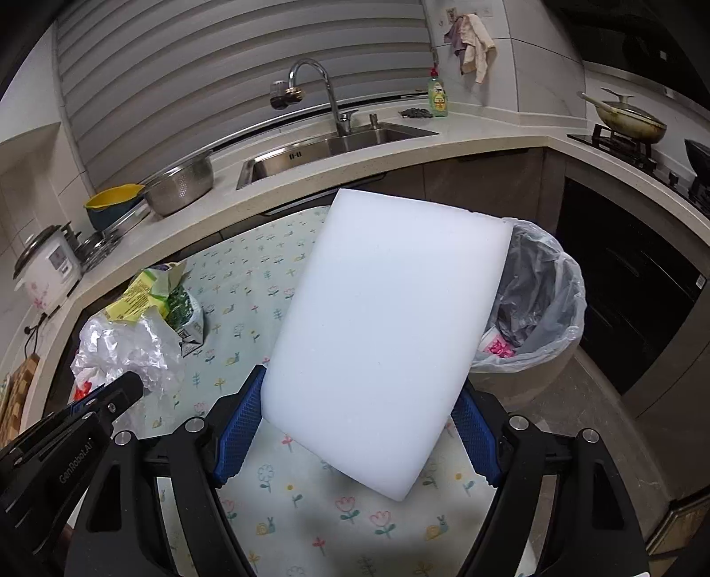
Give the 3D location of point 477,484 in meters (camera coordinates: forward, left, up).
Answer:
(0.157, -0.090, -0.139)

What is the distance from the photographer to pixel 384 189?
0.619 metres

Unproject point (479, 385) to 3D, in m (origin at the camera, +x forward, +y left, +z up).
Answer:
(0.276, -0.136, -0.097)

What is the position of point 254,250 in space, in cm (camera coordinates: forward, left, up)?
(47.8, 18.9, 8.9)

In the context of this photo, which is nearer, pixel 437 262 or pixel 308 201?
pixel 437 262

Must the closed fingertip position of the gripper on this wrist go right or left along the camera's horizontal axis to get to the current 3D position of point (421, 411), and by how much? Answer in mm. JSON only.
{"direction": "right", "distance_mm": 18}

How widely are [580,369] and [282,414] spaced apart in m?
1.242

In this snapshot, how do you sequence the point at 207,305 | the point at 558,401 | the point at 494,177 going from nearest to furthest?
the point at 207,305
the point at 494,177
the point at 558,401

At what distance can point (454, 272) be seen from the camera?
80 mm

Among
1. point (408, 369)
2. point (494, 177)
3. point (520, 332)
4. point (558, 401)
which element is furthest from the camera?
point (558, 401)

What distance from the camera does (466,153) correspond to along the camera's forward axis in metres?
0.602

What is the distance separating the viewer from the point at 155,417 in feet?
0.821

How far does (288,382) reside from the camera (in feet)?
0.294

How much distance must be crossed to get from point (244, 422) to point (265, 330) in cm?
25.0

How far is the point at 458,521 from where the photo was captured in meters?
0.140

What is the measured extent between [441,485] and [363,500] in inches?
2.34

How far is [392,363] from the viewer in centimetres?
8.2

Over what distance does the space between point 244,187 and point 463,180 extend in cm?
57.8

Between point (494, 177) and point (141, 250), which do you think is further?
point (494, 177)

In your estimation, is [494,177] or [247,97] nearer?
[494,177]

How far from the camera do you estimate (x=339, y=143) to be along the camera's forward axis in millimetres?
920

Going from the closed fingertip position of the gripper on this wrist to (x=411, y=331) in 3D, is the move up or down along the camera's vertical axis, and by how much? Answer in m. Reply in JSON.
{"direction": "up", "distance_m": 0.027}

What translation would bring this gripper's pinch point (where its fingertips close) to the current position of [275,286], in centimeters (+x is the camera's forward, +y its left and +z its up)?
(25.1, 11.7, 5.3)

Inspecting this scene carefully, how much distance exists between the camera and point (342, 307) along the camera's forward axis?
0.088 metres

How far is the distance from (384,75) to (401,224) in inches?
49.49

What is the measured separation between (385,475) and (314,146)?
42.11 inches

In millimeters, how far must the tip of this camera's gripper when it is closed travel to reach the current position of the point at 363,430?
49
